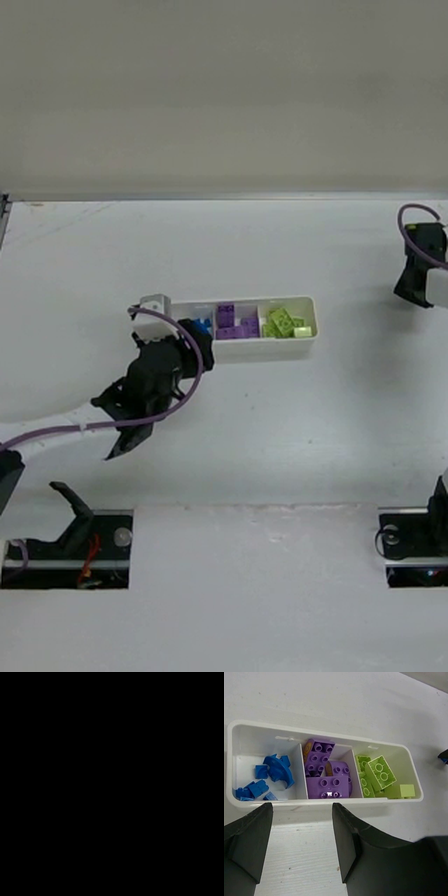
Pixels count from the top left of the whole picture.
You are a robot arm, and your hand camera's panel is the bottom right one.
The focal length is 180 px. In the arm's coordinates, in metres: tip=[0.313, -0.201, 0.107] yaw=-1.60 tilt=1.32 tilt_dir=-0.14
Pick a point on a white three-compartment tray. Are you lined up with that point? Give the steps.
White three-compartment tray: at (230, 756)
Where the gripper would land if lowered vertically: (275, 827)
Gap right in the image ≈ -0.064 m
Gap up in the image ≈ 0.055 m
Image right, in the arm's axes = (cos(yaw), sin(yaw)) = (cos(-1.60), sin(-1.60)) = (-0.029, -1.000)
Image up, in the arm's axes = (-sin(yaw), cos(yaw)) = (1.000, -0.029)
Move = gap right × image right + gap up × image up = -0.064 × (-0.029, -1.000) + 0.055 × (1.000, -0.029) = (0.057, 0.062) m
Target = tip + move = (0.313, -0.201) + (0.057, 0.062) = (0.370, -0.139) m
Length of the move = √(0.057² + 0.062²) = 0.084 m
Lined up (within 0.02 m)? 0.084 ≥ 0.02, so no
